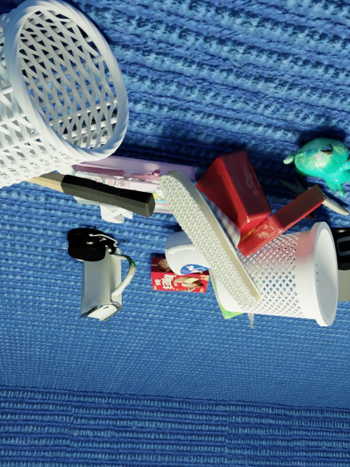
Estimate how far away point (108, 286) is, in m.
1.281
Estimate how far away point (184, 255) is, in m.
1.185
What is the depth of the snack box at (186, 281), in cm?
143.5
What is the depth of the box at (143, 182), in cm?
102.2
